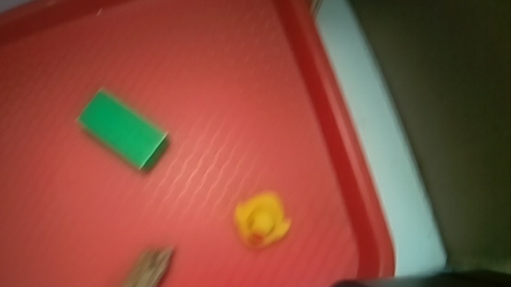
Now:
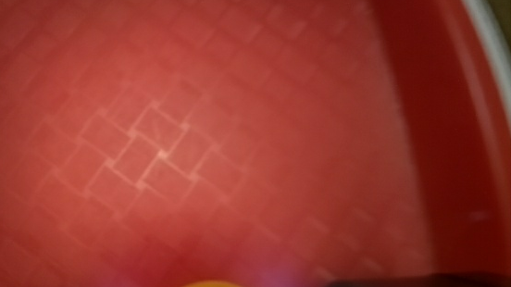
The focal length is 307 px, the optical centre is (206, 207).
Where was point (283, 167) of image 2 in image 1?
[282, 157]
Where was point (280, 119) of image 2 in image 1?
[279, 141]
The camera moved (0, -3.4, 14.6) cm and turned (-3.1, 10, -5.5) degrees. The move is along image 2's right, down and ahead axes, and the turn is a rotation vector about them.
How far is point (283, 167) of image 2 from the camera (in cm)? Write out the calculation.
Same point in image 1: (282, 157)
Lens distortion: small
Corrected for the turn = (282, 157) rotated by (3.1, -10, 5.5) degrees = (233, 146)
Disparity in x = 233 - 283 = -50 px
Pixels from centre = 233 - 206 = 27 px
Depth = (focal length * move right - pixels from centre * move ahead) / disparity = (307 * 0 - 27 * 14.6) / (-50) = (0 - 394.2) / (-50) = -394.2 / (-50) = 7.9 cm
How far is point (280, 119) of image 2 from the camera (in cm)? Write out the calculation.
Same point in image 1: (279, 141)
Lens distortion: small
Corrected for the turn = (279, 141) rotated by (3.1, -10, 5.5) degrees = (231, 130)
Disparity in x = 231 - 280 = -49 px
Pixels from centre = 231 - 206 = 25 px
Depth = (focal length * move right - pixels from centre * move ahead) / disparity = (307 * 0 - 25 * 14.6) / (-49) = (0 - 365) / (-49) = -365 / (-49) = 7.4 cm
